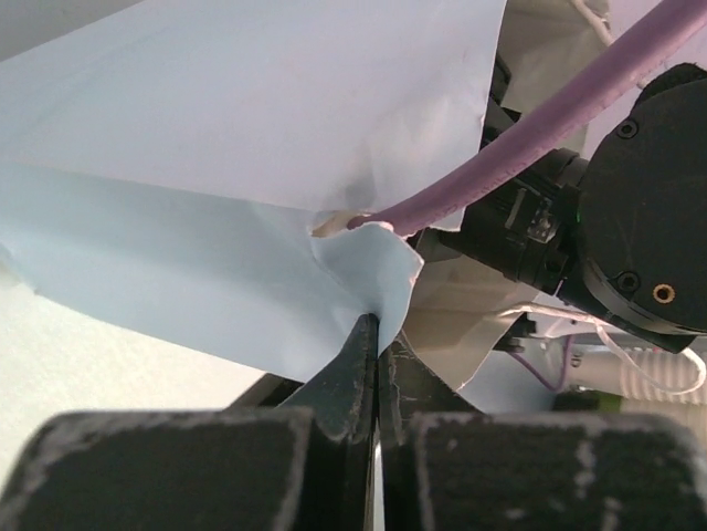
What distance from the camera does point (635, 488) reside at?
29mm

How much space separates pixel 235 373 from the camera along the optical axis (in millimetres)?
397

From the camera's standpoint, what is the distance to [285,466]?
3.2 centimetres

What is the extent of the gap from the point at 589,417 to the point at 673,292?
108 millimetres

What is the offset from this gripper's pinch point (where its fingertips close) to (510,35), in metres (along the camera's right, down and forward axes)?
(0.079, -0.145, 0.107)

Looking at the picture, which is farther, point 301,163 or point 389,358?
point 301,163

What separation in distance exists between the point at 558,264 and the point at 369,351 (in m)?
0.100

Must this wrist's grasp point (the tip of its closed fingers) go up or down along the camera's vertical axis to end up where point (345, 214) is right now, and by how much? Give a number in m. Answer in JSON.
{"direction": "up", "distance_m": 0.031}

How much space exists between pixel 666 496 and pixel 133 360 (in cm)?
36.2

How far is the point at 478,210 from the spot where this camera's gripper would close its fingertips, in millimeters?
65

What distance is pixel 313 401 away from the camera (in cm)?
8.2

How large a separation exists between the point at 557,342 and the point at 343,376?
87.2cm

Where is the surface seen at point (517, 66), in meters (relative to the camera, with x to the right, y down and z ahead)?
(0.093, -0.112, 0.262)

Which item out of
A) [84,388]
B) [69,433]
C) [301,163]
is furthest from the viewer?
[84,388]

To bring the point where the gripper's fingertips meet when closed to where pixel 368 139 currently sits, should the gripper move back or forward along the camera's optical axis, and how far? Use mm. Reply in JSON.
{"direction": "back", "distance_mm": 32}

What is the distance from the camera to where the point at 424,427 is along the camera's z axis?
3.5 cm

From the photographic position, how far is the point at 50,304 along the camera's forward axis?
30.7 cm

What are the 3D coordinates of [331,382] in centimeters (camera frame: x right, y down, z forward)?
(-0.4, 2.2, 9.1)

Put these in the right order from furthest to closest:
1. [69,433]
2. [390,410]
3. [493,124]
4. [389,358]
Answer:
[493,124]
[389,358]
[390,410]
[69,433]

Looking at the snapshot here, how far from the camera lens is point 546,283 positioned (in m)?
0.180

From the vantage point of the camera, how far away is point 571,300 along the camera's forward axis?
0.178 metres

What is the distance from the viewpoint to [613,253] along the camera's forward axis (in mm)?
123

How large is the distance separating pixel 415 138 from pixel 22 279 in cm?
28.0

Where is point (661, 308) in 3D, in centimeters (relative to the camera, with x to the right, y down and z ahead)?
(8.1, 1.1, 11.9)

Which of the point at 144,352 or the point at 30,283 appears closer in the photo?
the point at 30,283

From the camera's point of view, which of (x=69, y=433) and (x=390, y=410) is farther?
(x=390, y=410)
